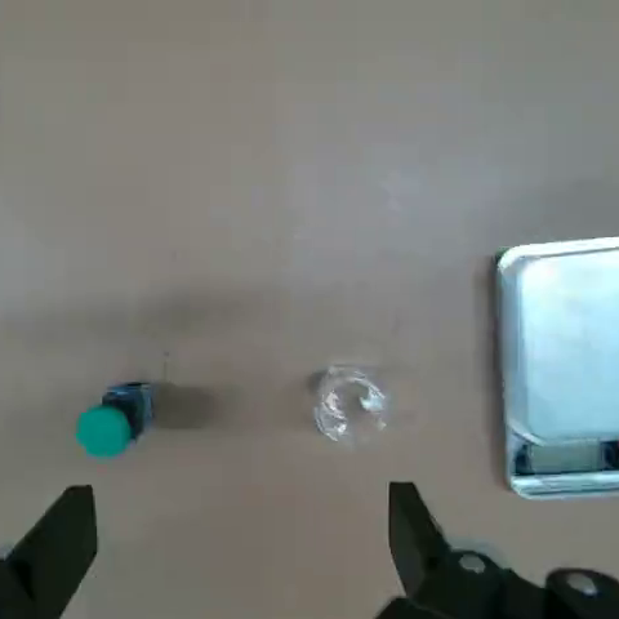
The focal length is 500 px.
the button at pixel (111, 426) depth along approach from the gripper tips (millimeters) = 184
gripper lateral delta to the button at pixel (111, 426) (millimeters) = left 104
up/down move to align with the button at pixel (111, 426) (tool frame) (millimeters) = down 46
